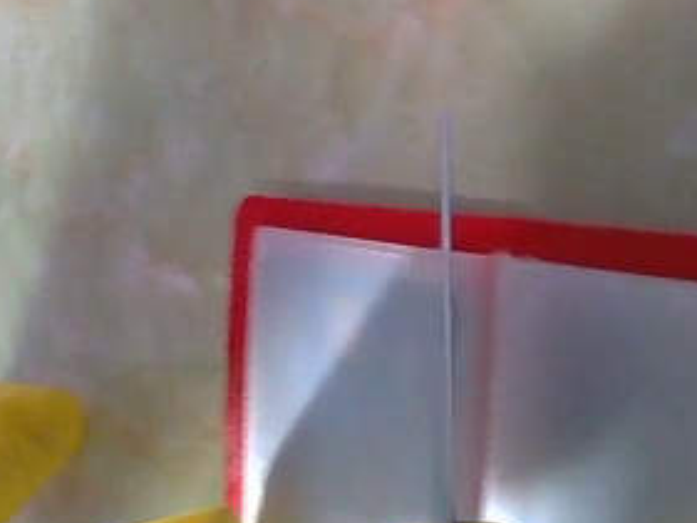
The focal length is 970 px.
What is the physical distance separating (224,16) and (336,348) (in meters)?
0.09

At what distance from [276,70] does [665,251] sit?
104 mm

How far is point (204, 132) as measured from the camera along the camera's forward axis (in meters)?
0.23

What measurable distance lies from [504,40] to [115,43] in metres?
0.14

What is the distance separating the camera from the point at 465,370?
0.509 ft

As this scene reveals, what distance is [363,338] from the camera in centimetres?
17.3

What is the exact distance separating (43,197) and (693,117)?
0.22 metres

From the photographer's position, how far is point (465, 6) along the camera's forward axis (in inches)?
6.50

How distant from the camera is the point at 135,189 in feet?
0.83

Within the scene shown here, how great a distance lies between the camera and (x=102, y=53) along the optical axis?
0.27 meters

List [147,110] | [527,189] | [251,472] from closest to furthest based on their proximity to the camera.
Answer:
[527,189]
[251,472]
[147,110]

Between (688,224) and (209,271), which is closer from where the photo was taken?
(688,224)

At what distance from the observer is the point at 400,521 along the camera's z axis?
16.7 centimetres

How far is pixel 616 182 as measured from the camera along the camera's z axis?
14.1 centimetres

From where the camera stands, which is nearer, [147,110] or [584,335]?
[584,335]

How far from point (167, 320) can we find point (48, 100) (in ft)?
0.32

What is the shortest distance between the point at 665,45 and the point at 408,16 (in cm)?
5.6

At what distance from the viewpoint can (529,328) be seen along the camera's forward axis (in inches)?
5.81

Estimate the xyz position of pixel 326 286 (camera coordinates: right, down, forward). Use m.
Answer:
(-0.004, 0.004, 0.182)

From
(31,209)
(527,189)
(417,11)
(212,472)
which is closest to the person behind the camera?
(527,189)

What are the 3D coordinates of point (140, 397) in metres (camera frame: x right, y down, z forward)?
(-0.052, 0.034, 0.250)

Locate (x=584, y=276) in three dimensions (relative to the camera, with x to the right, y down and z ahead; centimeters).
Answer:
(3.5, 0.2, 14.1)

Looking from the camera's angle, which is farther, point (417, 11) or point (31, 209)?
point (31, 209)
